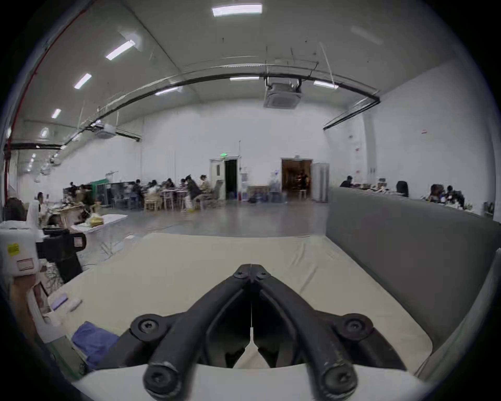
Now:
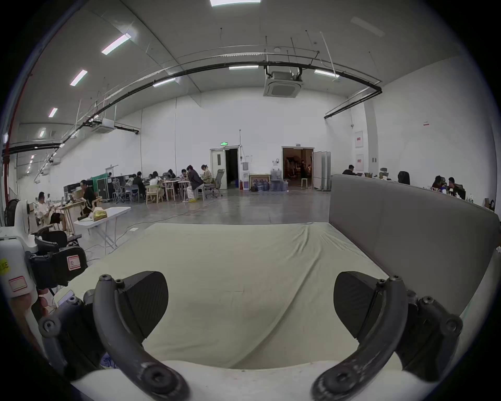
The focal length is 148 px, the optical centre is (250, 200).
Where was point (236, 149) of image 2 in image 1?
[235, 160]
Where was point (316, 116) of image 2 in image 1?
[314, 127]
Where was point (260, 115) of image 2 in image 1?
[260, 126]
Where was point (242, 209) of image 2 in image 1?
[240, 220]
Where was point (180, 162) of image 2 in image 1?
[180, 172]
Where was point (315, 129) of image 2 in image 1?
[314, 141]
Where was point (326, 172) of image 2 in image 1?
[325, 184]
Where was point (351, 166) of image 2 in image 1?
[349, 177]
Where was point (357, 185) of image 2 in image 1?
[354, 199]
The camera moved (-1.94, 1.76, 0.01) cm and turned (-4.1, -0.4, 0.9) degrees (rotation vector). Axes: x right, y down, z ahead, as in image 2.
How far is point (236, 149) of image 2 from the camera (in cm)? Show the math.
In image 1: (235, 160)
Lens distortion: small
With the camera's turn undone = (235, 160) rotated by (4.1, 0.4, -0.9) degrees = (235, 149)
Parallax in x = 235 - 236 = -1 px, too small to triangulate
Estimated depth ≈ 711.9 cm
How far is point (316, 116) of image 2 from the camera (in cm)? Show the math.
In image 1: (314, 127)
Lens distortion: too large to triangulate
Estimated depth ≈ 649.6 cm
